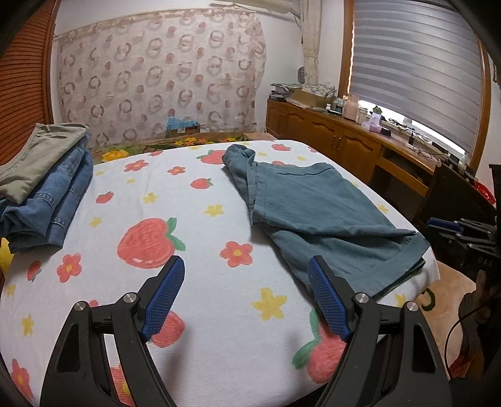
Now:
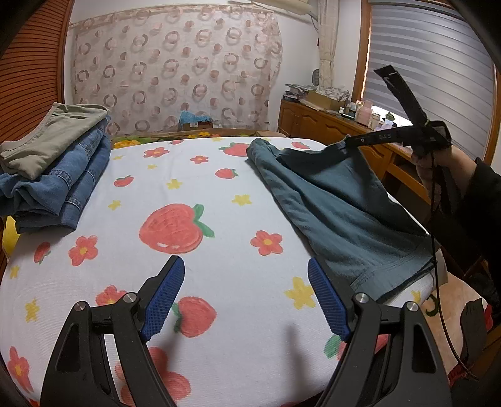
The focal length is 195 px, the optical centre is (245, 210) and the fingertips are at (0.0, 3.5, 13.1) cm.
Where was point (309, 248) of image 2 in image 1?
[280, 257]
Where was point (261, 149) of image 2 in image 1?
[235, 156]
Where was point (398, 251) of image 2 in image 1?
[380, 254]
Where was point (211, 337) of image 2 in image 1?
[180, 347]
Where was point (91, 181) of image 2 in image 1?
[74, 200]
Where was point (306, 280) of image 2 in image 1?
[276, 289]
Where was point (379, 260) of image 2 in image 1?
[356, 266]
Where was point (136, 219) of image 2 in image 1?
[114, 235]
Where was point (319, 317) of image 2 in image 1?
[287, 328]
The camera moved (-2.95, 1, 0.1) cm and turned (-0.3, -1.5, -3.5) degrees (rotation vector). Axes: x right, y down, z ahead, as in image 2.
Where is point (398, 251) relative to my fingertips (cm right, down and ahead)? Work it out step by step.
Same point in image 1: (380, 254)
Lens distortion: too large to triangulate
Depth by eye ~ 19.0 cm
Right of the camera ~ 19.9 cm
Down from the camera ~ 5.3 cm
Offset = (right, down, depth) - fingertips = (19.9, 5.3, 19.0) - (0.0, 3.5, 13.1) = (19.9, 1.8, 5.9) cm
Between the fingers? no
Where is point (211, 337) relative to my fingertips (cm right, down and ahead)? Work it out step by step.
Same point in image 1: (180, 347)
Lens distortion: too large to triangulate
Depth by eye ~ 11.8 cm
Right of the camera ~ -2.5 cm
Down from the camera ~ 9.2 cm
Offset = (right, down, depth) - fingertips = (-2.5, 9.2, 11.8) - (0.0, 3.5, 13.1) = (-2.5, 5.7, -1.3) cm
Between the fingers? no
